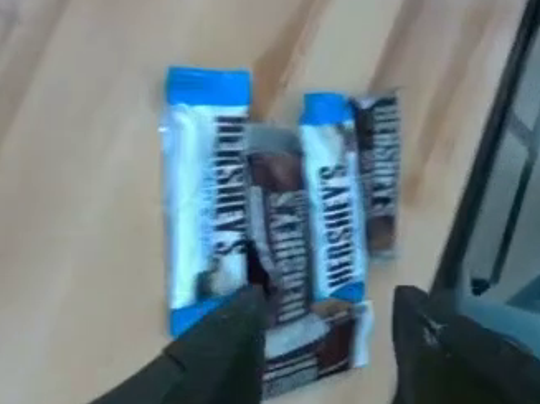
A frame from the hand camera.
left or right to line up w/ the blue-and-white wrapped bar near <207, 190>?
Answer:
left
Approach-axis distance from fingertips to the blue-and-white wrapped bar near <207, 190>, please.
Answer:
8.7 cm
